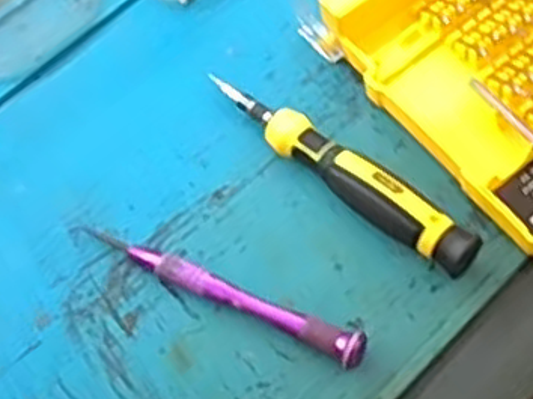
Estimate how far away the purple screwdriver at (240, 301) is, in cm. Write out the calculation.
Edges: (85, 229), (363, 356)
Actual span parallel to the image plane ≈ 11.3 cm
Span in the image = √((363 - 85)² + (356 - 229)²) = 306 px
Focal length ≈ 920 px
Distance = focal length · actual span / span in the image = 920 · 11.3 / 306 = 34.0 cm
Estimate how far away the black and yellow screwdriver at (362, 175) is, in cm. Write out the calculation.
Edges: (213, 75), (471, 263)
Actual span parallel to the image plane ≈ 12.4 cm
Span in the image = √((471 - 213)² + (263 - 75)²) = 319 px
Distance = focal length · actual span / span in the image = 920 · 12.4 / 319 = 35.8 cm
